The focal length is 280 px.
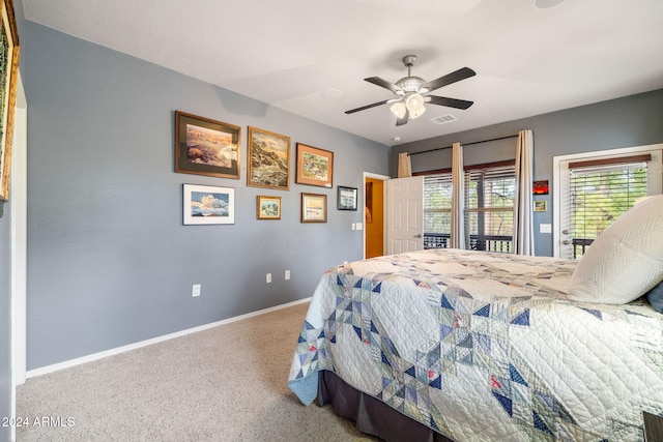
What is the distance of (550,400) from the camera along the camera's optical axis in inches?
39.4

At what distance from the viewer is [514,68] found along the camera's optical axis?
2693 mm

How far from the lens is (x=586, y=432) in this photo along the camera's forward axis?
0.95 meters

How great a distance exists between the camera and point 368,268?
5.74ft

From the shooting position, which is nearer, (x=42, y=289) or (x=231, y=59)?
(x=42, y=289)

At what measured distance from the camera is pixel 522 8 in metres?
1.93

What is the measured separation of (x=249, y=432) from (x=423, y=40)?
3.01 meters

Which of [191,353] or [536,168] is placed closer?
[191,353]

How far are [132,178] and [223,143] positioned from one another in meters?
0.97

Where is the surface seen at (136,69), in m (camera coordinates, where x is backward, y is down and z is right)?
(-2.58, -1.40, -1.80)

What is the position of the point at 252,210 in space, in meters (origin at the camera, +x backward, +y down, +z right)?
(-3.42, -0.13, -0.97)

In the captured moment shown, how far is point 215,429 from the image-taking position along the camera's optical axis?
5.14 ft

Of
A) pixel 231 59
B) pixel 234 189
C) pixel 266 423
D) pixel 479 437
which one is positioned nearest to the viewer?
pixel 479 437

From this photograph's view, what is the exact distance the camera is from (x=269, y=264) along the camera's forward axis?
3602 millimetres

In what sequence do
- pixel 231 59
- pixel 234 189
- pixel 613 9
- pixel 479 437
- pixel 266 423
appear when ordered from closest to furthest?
pixel 479 437 → pixel 266 423 → pixel 613 9 → pixel 231 59 → pixel 234 189

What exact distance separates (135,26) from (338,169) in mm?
2945

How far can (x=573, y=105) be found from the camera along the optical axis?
11.5 feet

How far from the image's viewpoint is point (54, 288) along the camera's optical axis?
2.18 meters

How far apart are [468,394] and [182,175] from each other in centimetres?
295

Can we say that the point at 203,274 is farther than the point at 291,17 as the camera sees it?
Yes

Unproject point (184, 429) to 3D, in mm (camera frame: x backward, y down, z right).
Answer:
(-1572, 1172, -825)

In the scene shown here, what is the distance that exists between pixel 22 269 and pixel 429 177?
16.8 ft

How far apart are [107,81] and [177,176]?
0.95 metres
